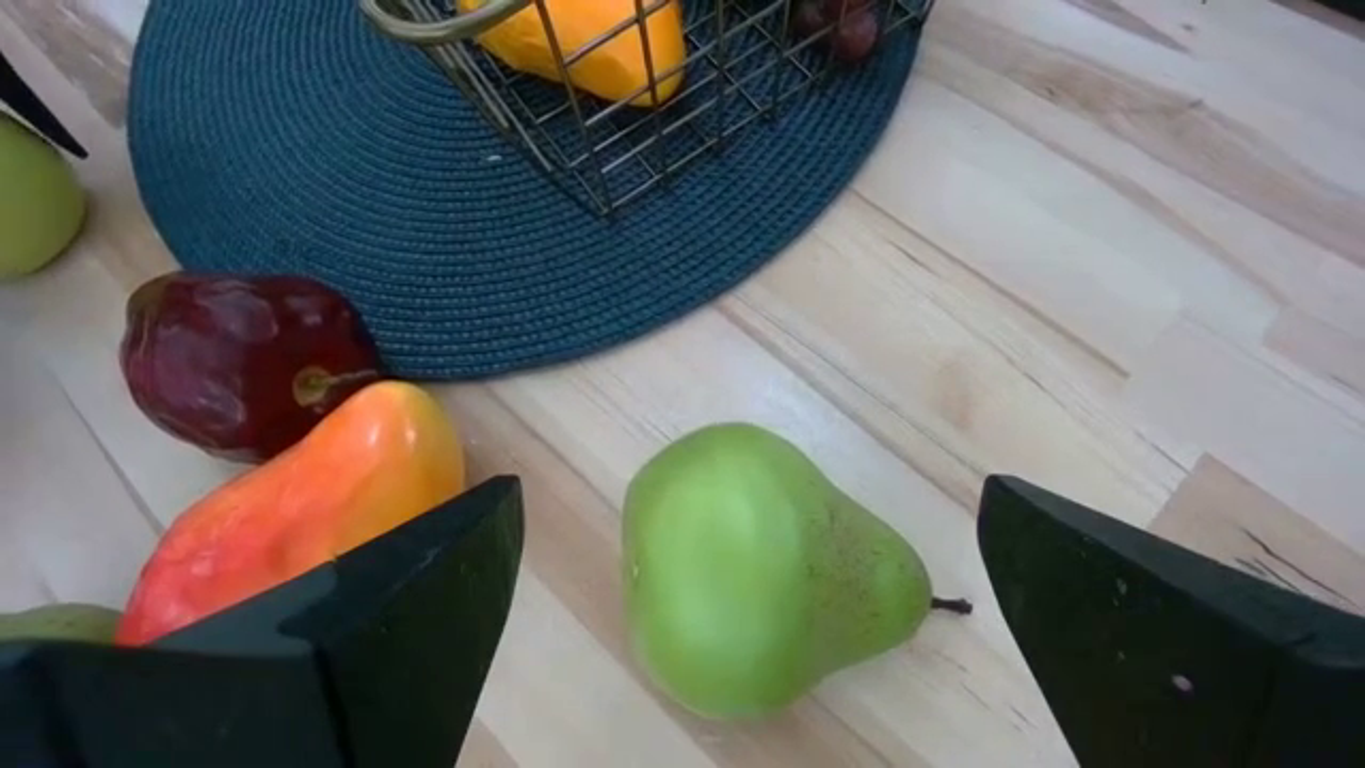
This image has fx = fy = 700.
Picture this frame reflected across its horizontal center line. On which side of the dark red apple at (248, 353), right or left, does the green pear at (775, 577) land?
right
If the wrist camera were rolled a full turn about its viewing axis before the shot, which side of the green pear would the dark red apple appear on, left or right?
left
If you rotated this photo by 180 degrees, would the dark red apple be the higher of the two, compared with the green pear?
no
